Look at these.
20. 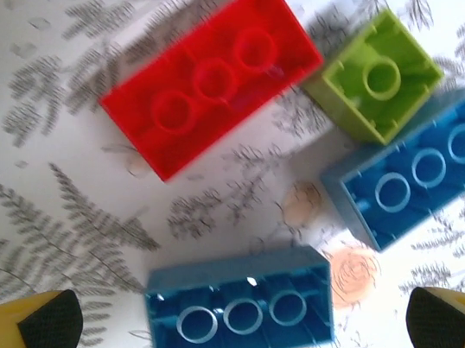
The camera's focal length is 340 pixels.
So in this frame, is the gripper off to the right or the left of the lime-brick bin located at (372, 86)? Left
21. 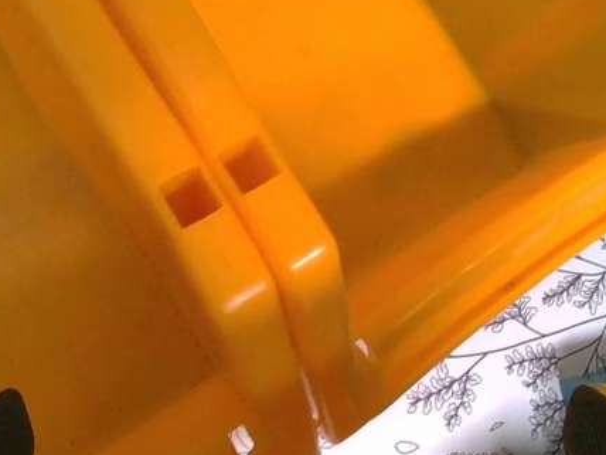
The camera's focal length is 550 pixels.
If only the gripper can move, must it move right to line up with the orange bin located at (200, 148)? No
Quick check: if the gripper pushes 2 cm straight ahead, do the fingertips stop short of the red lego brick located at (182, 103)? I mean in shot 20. Yes
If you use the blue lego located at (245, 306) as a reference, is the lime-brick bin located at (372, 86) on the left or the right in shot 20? Right
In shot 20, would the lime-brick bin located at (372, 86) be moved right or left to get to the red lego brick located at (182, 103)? Left
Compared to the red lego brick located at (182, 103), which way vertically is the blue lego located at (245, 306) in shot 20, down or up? Down
